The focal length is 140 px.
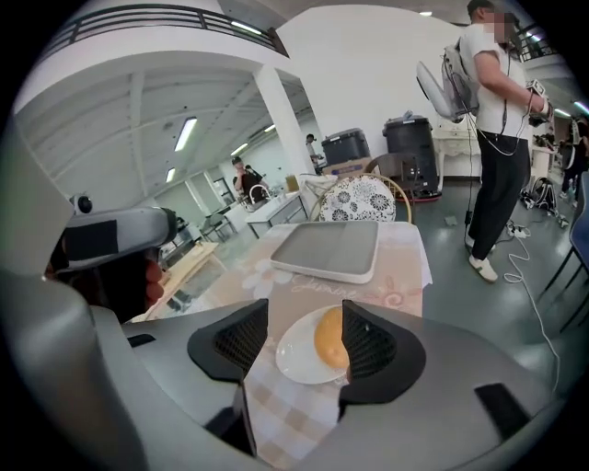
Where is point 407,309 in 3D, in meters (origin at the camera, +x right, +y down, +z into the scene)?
(0.189, 0.133, 0.193)

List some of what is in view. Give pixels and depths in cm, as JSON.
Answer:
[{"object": "food", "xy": [329, 338], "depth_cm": 16.2}]

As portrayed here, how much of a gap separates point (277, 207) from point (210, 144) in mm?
3860

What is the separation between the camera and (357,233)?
0.391 m

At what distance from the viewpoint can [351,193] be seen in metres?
0.699

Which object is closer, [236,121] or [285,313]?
[285,313]

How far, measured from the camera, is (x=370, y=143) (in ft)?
6.073

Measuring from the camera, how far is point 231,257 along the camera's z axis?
2.689 metres

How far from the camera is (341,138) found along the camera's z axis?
4.748ft

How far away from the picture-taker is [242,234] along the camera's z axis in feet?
11.558

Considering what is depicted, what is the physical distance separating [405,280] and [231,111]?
12.818ft

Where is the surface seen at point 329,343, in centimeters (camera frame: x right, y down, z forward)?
(3.9, 14.7, 15.7)

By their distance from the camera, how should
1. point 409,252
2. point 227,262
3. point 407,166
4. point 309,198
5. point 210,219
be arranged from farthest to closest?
1. point 210,219
2. point 227,262
3. point 309,198
4. point 407,166
5. point 409,252

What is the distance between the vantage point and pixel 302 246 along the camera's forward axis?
45.0cm

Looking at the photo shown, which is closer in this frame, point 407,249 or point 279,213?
point 407,249

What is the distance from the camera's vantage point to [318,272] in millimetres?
321

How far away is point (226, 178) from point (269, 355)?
6.511 m

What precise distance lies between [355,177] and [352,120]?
192.5 cm
